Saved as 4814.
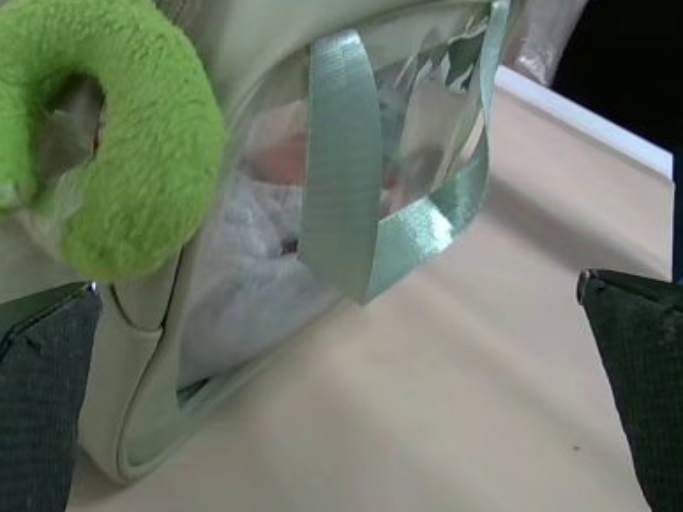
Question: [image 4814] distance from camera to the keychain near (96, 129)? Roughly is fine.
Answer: 0.15 meters

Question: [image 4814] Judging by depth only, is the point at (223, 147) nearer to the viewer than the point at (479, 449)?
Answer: yes

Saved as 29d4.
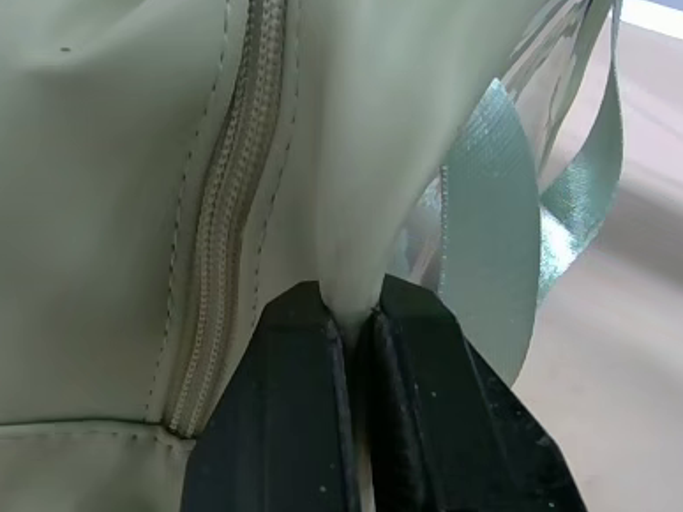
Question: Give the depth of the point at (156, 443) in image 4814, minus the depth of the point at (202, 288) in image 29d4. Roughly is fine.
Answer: 0.11 meters

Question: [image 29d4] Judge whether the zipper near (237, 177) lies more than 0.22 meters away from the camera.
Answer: no

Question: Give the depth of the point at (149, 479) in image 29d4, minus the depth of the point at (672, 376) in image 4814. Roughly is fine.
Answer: 0.04 meters

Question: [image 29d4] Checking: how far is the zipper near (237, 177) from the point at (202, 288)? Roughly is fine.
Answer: 0.02 meters

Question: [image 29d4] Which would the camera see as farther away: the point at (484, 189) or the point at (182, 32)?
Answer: the point at (484, 189)

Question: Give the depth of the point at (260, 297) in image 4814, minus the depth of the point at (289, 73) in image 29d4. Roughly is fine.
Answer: 0.13 meters

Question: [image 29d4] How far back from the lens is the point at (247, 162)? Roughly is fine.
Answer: 0.10 meters

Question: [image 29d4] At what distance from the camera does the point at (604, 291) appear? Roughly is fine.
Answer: 0.32 meters

